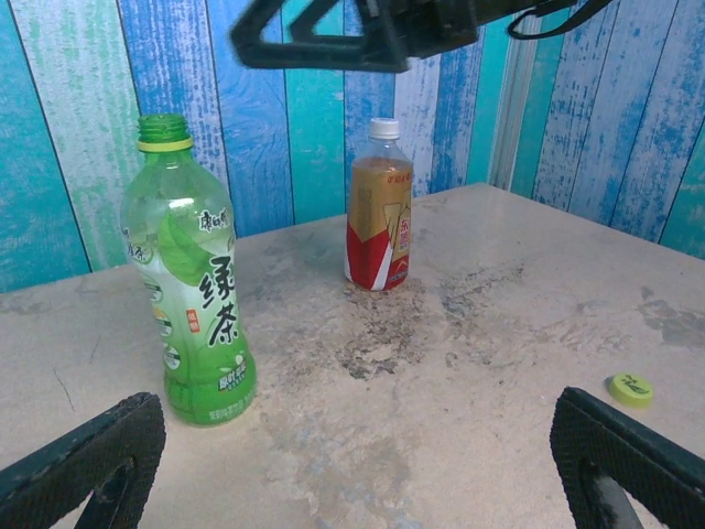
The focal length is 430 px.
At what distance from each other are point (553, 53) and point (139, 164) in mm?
702

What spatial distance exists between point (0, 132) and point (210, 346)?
36.4 centimetres

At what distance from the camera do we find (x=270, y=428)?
32.2 cm

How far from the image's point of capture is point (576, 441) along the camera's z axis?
0.084 m

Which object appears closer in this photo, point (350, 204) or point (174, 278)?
point (174, 278)

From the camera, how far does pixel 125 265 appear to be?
1.757ft

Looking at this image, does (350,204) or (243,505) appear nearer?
(243,505)

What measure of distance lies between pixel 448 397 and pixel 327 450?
0.110 m

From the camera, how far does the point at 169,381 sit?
308mm

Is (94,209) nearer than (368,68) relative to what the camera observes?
No

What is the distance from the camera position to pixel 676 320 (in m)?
0.454

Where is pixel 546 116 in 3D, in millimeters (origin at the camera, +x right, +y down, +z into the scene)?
(355, -275, 789)

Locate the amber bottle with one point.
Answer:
[379,209]

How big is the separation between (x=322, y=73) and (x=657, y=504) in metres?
0.634

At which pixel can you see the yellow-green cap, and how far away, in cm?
[631,388], 34.9 cm

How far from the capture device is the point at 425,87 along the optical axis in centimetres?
72.0

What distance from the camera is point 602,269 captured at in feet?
1.809

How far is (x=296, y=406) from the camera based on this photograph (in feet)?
1.118

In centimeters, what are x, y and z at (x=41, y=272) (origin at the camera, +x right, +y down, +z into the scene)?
(-37.2, 0.9, 50.6)
